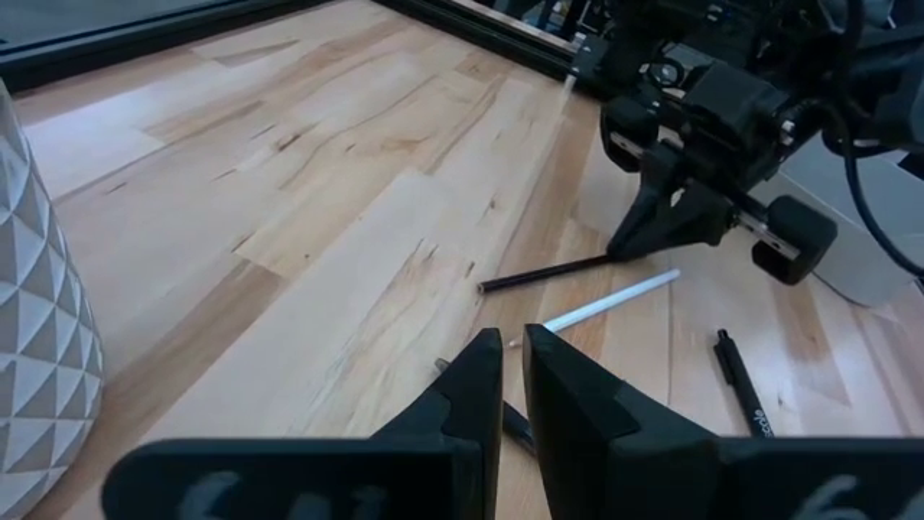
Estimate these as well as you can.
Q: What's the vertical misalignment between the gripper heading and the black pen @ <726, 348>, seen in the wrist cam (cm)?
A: Down 10.2 cm.
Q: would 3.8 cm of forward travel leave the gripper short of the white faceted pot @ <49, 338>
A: No.
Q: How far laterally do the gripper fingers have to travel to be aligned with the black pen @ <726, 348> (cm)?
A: Right 16.2 cm.
